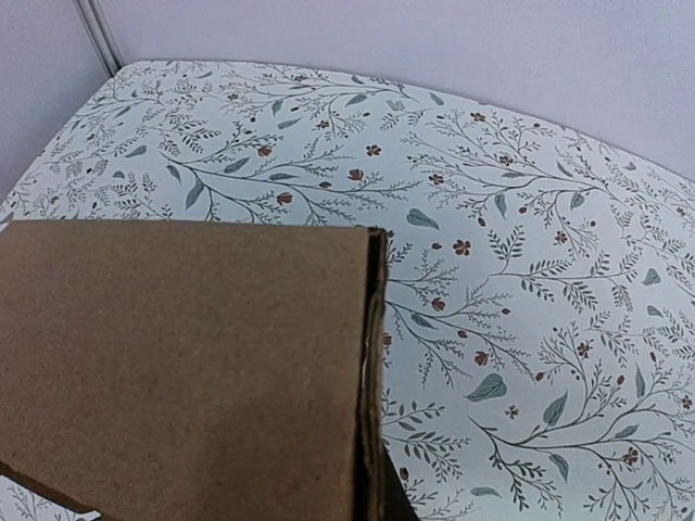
What's the z-distance of point (525,414) from the camera?
=> 24.4 centimetres
What's the z-distance of point (413,321) from the camera?
=> 28.6 centimetres
What's the z-distance of point (506,271) from the camera?
=> 30.5 centimetres
What's the z-distance of point (629,259) from the camera?
=> 30.7 centimetres
What's the z-distance of point (436,58) from the camera?
=> 40.8 centimetres
What's the z-distance of point (351,54) from the camera?
=> 44.3 centimetres
is the camera less than 75 centimetres away from point (559,177)
=> Yes
How distant is point (506,271) from point (525,414)?
=> 12.3 centimetres
